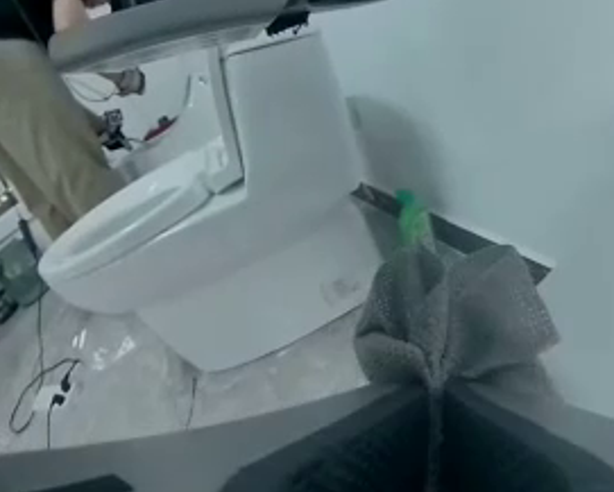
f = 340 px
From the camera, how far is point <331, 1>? 11.9 centimetres
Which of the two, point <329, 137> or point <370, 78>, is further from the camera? point <370, 78>
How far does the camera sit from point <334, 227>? 81.8 centimetres
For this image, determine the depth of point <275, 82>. 57.6 centimetres
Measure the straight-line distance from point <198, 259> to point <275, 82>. 37.3 centimetres
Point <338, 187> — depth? 69.7 centimetres
